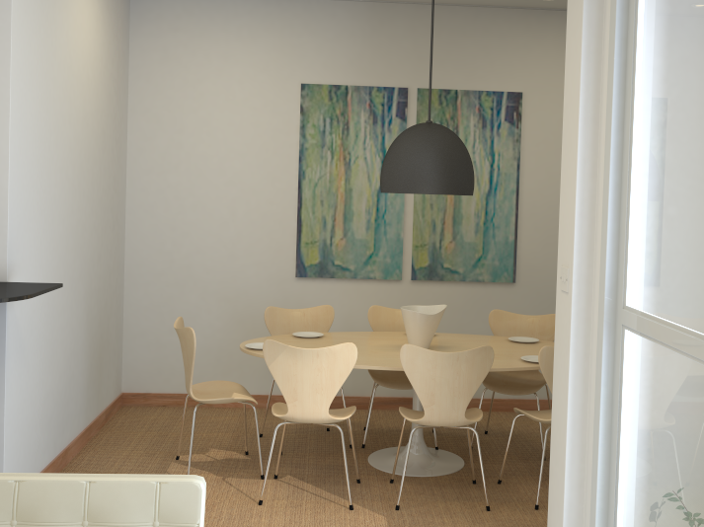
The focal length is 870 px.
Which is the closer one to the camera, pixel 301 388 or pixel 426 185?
pixel 301 388

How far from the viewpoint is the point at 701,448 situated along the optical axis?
280 centimetres

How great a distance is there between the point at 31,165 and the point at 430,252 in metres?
3.24

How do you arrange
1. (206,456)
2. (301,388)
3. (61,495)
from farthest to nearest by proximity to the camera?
(206,456)
(301,388)
(61,495)

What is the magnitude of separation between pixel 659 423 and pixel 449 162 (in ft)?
8.00

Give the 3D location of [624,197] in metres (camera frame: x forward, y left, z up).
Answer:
(3.53, -1.11, 0.27)

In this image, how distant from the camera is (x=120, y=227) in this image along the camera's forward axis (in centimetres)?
663

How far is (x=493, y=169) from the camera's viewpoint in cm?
680

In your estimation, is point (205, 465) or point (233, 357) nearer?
point (205, 465)

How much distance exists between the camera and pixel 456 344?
5.74 metres

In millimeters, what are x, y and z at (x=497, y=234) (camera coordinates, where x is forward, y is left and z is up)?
(6846, -1144, 230)

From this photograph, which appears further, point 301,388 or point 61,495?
point 301,388

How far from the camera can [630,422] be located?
3.46 metres

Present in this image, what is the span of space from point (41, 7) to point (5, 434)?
221 centimetres

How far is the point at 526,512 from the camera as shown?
15.7 ft

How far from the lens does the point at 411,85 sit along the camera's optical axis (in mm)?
6753

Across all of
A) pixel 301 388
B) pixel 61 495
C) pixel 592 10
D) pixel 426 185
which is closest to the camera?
pixel 61 495

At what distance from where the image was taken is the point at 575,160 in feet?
12.3

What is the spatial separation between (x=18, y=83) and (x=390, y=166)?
2.14 meters

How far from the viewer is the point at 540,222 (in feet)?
22.5

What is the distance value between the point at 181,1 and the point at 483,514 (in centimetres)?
435

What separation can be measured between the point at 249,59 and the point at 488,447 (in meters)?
3.38

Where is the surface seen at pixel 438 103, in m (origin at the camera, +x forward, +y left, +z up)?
(6.75, -0.68, 1.25)
